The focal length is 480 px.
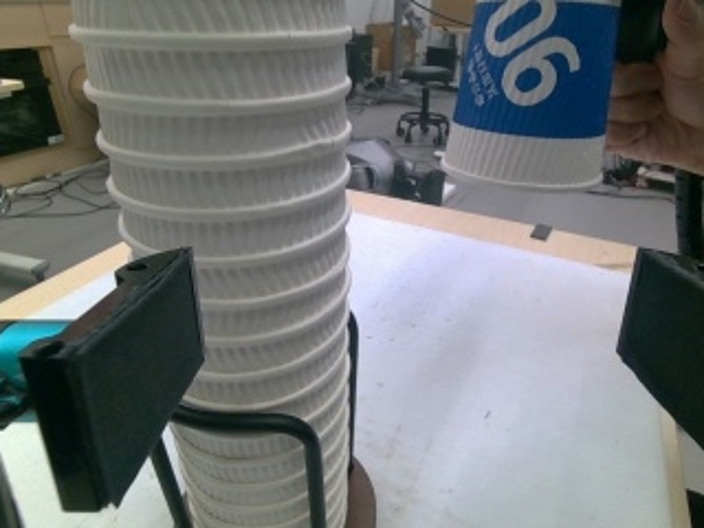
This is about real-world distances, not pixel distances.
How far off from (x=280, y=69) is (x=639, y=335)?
0.333 feet

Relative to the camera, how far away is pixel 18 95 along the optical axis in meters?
2.325

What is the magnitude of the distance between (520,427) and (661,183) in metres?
2.753

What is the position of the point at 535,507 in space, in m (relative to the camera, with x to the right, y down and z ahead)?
(0.107, 0.142, 0.274)

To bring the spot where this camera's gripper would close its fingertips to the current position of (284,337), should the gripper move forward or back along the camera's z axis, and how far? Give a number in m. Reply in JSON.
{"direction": "forward", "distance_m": 0.045}

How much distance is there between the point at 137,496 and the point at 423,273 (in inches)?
12.73

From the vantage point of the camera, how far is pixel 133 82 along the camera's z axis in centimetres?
11.9

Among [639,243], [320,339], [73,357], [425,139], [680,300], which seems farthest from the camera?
[425,139]

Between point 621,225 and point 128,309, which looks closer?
point 128,309

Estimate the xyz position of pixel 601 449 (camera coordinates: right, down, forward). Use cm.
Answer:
(16.5, 12.3, 30.8)

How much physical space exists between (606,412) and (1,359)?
36.5 cm

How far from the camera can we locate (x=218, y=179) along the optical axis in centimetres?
12.9

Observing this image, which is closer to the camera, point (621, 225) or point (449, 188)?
point (621, 225)

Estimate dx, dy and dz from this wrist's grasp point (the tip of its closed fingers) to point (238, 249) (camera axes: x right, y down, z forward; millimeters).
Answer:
(-46, -12, 26)

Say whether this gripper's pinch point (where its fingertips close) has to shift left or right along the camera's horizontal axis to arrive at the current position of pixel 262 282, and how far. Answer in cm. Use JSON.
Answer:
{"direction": "left", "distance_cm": 4.0}

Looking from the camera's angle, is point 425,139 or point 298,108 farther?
point 425,139

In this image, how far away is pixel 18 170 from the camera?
2.412m

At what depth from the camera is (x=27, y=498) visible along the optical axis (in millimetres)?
280

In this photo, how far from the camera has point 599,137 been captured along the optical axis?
0.204 m

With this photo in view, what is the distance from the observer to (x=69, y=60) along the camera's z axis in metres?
2.429

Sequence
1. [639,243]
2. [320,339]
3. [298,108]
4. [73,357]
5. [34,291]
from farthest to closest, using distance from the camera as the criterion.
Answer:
[639,243], [34,291], [320,339], [298,108], [73,357]

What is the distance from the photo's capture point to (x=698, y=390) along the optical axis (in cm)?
7.6

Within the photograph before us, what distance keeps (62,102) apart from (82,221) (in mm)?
833

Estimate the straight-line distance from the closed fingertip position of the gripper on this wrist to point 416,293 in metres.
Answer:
0.362

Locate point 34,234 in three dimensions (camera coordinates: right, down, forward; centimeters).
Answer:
(-127.5, -11.9, 194.6)

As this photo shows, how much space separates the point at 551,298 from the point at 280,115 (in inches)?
16.11

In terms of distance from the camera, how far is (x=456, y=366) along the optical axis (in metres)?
0.378
